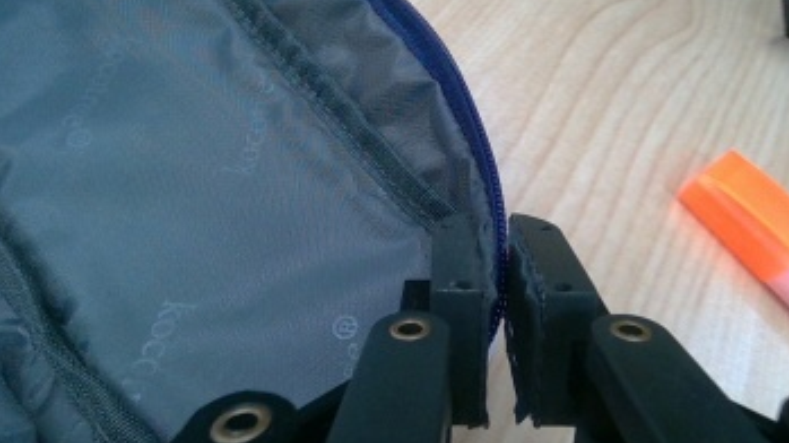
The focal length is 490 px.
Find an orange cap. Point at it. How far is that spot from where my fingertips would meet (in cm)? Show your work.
Where the fingertips would meet: at (503, 297), depth ≈ 11.4 cm
Orange cap: at (756, 213), depth ≈ 15.2 cm
Ahead = object depth - fingertip depth = 15.2 - 11.4 = 3.8 cm
Right of the fingertips ≈ 8.2 cm
Down from the fingertips ≈ -2.3 cm
Straight-line distance = √(ahead² + right² + down²) = √(3.8² + 8.2² + (-2.3)²) = 9.3 cm
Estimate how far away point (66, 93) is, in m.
0.135
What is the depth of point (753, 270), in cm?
15.7
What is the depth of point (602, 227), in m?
0.159
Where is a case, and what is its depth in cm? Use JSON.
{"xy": [209, 163], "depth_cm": 13.1}
